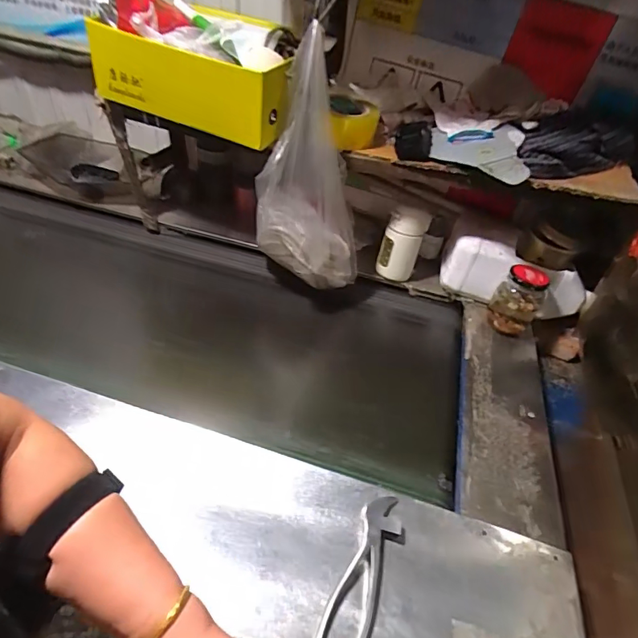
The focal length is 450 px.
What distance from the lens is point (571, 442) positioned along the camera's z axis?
75.4 cm

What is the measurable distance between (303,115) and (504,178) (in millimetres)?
332

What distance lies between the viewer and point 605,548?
2.081 ft

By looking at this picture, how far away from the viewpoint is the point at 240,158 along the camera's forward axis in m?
0.96

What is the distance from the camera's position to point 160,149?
1060 mm

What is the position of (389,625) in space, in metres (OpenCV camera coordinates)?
(0.072, 0.311, 0.456)

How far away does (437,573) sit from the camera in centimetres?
49.7

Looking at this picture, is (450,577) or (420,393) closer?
(450,577)

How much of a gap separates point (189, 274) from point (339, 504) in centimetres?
58.8

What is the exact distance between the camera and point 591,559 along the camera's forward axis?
0.62m

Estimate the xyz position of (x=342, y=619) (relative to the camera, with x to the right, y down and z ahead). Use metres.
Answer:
(0.024, 0.303, 0.452)

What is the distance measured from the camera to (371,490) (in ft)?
1.81

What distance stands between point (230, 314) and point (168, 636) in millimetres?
608

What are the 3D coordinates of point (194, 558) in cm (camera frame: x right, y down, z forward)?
(-13.5, 26.0, 48.7)

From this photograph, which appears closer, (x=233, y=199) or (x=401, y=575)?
(x=401, y=575)

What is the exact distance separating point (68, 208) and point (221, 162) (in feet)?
1.22

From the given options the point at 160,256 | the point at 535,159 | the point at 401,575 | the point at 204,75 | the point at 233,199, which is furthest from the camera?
the point at 233,199

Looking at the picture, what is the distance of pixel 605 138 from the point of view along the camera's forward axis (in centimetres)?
77.7

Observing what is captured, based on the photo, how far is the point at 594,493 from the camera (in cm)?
69.2

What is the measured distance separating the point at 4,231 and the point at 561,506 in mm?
1262

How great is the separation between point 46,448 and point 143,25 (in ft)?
2.28

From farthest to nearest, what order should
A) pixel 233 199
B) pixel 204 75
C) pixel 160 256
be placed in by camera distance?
pixel 233 199 → pixel 160 256 → pixel 204 75
